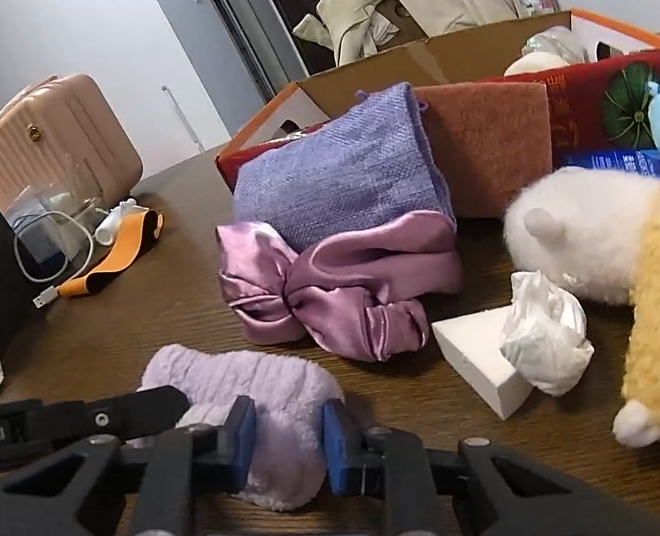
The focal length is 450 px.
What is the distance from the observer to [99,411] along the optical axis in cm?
13.2

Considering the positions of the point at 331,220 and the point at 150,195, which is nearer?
the point at 331,220

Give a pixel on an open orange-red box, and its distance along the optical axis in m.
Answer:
[469, 50], 0.416 m

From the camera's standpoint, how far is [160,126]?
2.770 meters

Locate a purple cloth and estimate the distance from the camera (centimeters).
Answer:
(336,175), 21.9 centimeters

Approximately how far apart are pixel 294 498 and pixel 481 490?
0.246 ft

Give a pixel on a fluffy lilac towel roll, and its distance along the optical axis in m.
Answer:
(238, 377), 0.147 m

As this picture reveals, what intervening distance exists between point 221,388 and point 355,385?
64mm

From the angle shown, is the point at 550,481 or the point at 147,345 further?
the point at 147,345

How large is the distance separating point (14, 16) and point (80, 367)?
3.454 meters

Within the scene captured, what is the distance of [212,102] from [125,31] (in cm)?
76.9

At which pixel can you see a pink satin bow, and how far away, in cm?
[323,291], 18.4 cm

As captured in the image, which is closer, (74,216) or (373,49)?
(74,216)

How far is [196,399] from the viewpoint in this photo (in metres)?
0.147

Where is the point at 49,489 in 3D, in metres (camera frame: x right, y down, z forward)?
(-0.053, 0.041, 0.066)

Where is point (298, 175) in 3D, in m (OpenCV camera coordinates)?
(-0.016, -0.049, 0.234)

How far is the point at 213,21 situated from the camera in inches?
114.87

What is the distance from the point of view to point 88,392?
0.857 feet

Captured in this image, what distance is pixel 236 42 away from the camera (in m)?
3.344

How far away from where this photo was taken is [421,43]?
42.5cm

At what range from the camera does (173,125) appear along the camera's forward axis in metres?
2.758
